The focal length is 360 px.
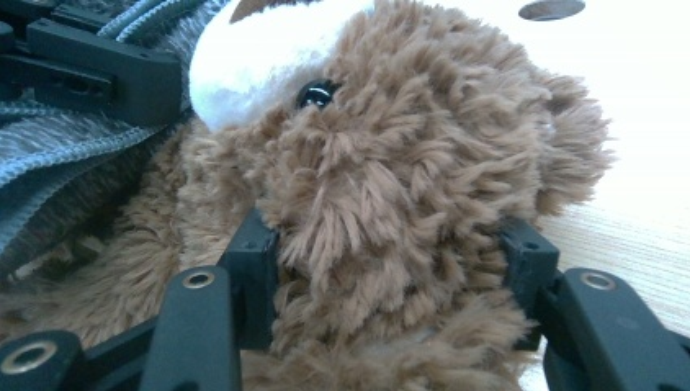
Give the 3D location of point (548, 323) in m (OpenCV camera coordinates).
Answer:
(0.042, 0.026, 0.073)

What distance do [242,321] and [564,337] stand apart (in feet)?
0.210

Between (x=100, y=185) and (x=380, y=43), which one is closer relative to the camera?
(x=380, y=43)

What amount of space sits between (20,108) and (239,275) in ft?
0.338

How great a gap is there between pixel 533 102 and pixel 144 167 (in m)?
0.135

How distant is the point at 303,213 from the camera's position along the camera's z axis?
8.0cm

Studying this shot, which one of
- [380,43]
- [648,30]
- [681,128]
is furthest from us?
[648,30]

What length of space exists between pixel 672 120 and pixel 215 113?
8.38 inches

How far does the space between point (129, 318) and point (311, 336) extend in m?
0.073

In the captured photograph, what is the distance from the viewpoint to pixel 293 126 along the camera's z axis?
0.084 metres

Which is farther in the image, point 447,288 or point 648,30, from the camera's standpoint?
point 648,30

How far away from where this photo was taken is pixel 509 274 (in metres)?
0.077

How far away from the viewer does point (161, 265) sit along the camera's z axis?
0.398 feet

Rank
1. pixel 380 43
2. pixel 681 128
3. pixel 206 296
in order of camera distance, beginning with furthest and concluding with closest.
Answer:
pixel 681 128, pixel 380 43, pixel 206 296

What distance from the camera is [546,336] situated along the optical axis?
0.241 ft

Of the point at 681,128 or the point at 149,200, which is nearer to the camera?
the point at 149,200

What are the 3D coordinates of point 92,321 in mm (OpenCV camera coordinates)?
(-84, 42, 116)

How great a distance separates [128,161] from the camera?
5.16 inches

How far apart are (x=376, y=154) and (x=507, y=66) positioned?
4.2cm

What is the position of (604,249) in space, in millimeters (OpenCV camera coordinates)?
(100, 21, 137)

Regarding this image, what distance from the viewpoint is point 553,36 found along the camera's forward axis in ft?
0.859

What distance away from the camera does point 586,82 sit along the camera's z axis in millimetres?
213

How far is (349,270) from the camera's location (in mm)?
76
